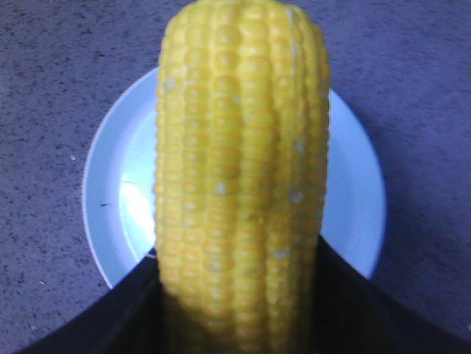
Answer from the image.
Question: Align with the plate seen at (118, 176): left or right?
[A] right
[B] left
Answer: [B] left

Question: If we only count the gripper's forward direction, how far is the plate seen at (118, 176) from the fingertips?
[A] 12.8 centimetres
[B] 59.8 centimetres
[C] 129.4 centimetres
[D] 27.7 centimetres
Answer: [A] 12.8 centimetres

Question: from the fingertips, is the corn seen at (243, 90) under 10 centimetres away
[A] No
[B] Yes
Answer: [B] Yes

